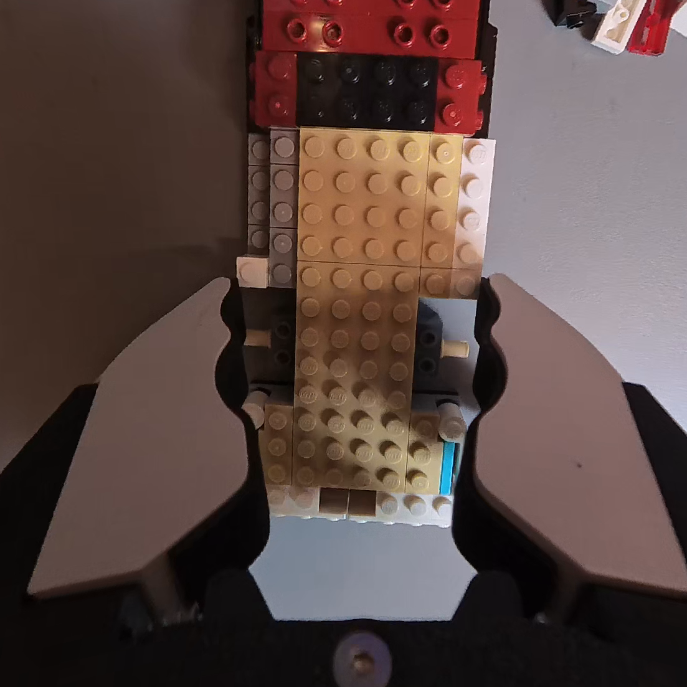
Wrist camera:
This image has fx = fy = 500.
> Say the depth of point column 596, row 510.
A. 69 millimeters B. 35 millimeters
A.
> Say the depth of point column 75, row 459.
A. 79 millimeters B. 167 millimeters
A.
> Say the depth of point column 440, row 580.
A. 80 millimeters B. 175 millimeters C. 37 millimeters D. 381 millimeters
B.
> Say the depth of point column 529, row 617.
A. 119 millimeters B. 71 millimeters
B.
> Say the depth of point column 428, row 531.
A. 170 millimeters B. 305 millimeters
A.
> Say the depth of point column 631, row 315.
A. 88 millimeters B. 32 millimeters C. 147 millimeters D. 53 millimeters
C.
> How far back from the lens is point column 136, row 531?
A. 36 millimeters B. 69 millimeters
B.
> how far between point column 529, row 617 and point column 75, row 459
A. 70 millimeters B. 151 millimeters C. 32 millimeters
A.
